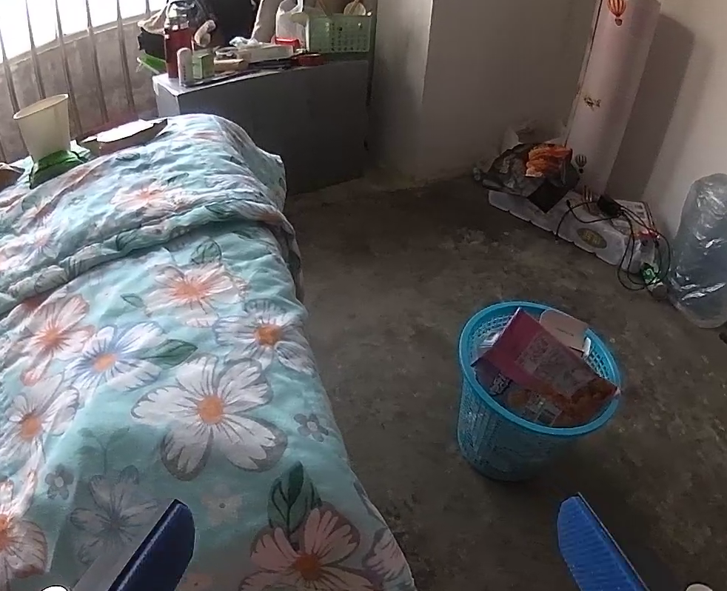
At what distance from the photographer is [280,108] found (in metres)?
1.168

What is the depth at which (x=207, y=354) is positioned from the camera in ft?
0.778

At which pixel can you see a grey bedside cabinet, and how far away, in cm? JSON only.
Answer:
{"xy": [289, 103], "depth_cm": 117.0}

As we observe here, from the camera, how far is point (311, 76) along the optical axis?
116.1 cm

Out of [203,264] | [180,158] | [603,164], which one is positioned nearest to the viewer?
[203,264]

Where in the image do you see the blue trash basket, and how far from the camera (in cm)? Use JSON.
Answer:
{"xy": [495, 435], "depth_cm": 61.4}

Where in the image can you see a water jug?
(714, 243)

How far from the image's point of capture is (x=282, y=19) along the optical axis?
3.919 feet

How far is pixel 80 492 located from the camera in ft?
0.545

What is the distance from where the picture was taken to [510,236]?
126.5 centimetres

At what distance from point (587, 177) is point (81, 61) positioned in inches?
89.84

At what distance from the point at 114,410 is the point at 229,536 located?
86 millimetres

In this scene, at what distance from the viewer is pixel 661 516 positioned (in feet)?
2.044

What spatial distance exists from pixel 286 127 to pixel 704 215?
115.6 cm

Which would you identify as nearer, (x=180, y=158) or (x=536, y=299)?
(x=180, y=158)

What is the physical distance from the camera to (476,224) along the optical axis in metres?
1.303

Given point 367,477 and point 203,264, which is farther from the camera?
point 367,477

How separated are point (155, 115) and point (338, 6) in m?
1.415

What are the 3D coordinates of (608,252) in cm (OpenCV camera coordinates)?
(70.3, -14.8, 118.7)

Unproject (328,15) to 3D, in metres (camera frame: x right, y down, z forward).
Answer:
(-0.103, -0.825, 1.145)
